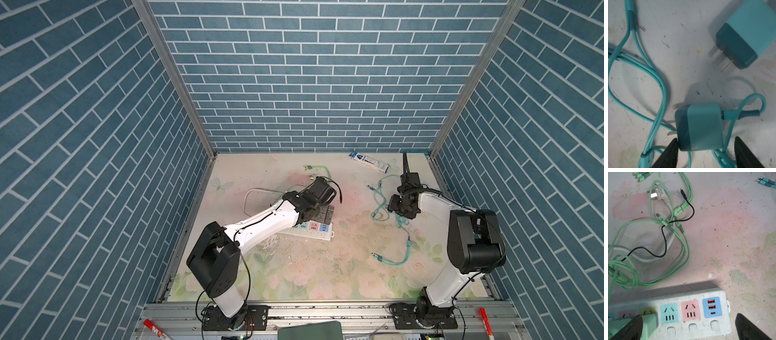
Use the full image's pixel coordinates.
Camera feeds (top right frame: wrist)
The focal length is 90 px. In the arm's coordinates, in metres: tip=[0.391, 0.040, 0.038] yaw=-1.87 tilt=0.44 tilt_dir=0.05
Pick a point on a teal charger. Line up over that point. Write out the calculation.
Teal charger: at (750, 33)
Going straight down, the gripper lands at: (703, 141)
Offset right in the image ≈ 0.039 m
Offset up in the image ≈ 0.093 m
Image right, in the arm's axes = (cos(yaw), sin(yaw)) = (cos(-1.87), sin(-1.87)) = (-0.295, -0.956)
Image up, in the arm's axes = (-sin(yaw), cos(yaw)) = (0.956, -0.295)
Move = offset right * image right + offset up * image up = 0.039 * (-0.295, -0.956) + 0.093 * (0.956, -0.295) = (0.077, -0.065) m
Goal = tip + move = (0.391, 0.040) + (0.077, -0.065) = (0.468, -0.025) m
Distance to move = sqrt(0.077^2 + (-0.065)^2) = 0.101 m
Already lined up (within 0.02 m)? 0.101 >= 0.02, so no
